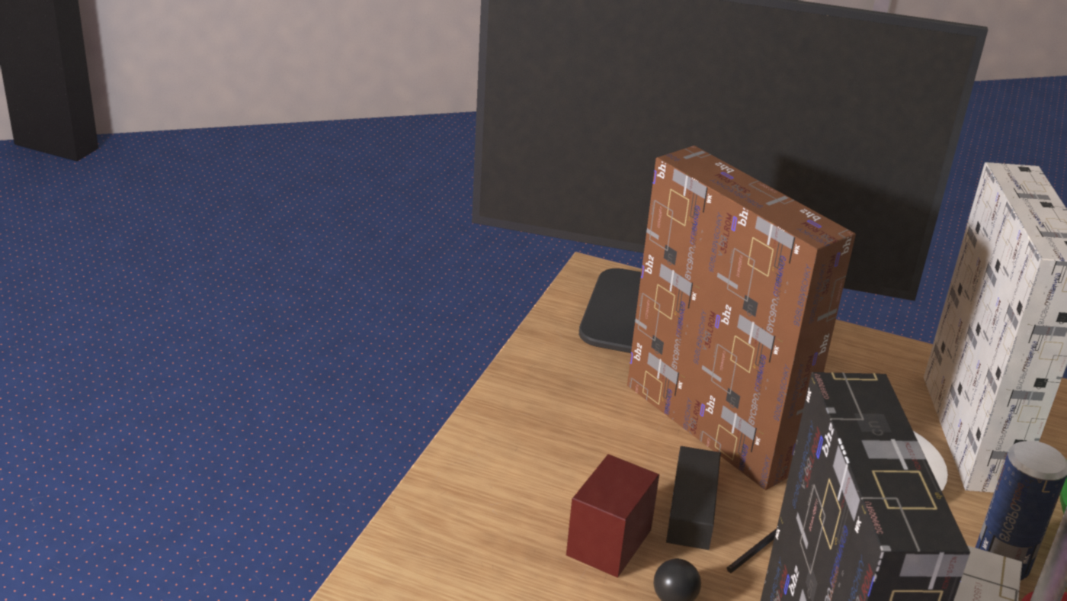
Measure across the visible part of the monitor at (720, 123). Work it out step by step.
Actual size ≈ 52.0 cm
Endpoints: (478, 80), (951, 164)
Size in the image = √((951 - 478)² + (164 - 80)²) = 480 px
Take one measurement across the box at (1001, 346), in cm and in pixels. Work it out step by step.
Actual size ≈ 31.7 cm
Endpoints: (962, 483), (1048, 182)
Size in the image = √((1048 - 962)² + (483 - 182)²) = 313 px
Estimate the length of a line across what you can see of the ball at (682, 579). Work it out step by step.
Actual size ≈ 4.1 cm
Endpoints: (654, 579), (700, 579)
Size in the image = 700 - 654 = 46 px
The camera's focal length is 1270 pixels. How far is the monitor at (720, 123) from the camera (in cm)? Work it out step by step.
Depth = focal length × actual size / size in the image = 1270 × 52.0 / 480 = 137.6 cm
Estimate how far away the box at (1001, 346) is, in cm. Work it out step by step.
Depth = focal length × actual size / size in the image = 1270 × 31.7 / 313 = 128.6 cm
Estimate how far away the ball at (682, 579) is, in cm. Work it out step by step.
Depth = focal length × actual size / size in the image = 1270 × 4.1 / 46 = 113.2 cm
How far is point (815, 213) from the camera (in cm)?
118.3
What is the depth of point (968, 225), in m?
1.350
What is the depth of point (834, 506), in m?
0.888
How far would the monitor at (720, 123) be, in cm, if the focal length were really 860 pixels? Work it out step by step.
Depth = focal length × actual size / size in the image = 860 × 52.0 / 480 = 93.2 cm
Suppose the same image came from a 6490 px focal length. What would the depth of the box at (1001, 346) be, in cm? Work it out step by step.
Depth = focal length × actual size / size in the image = 6490 × 31.7 / 313 = 657.3 cm
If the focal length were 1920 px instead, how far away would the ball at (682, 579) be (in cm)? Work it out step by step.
Depth = focal length × actual size / size in the image = 1920 × 4.1 / 46 = 171.1 cm
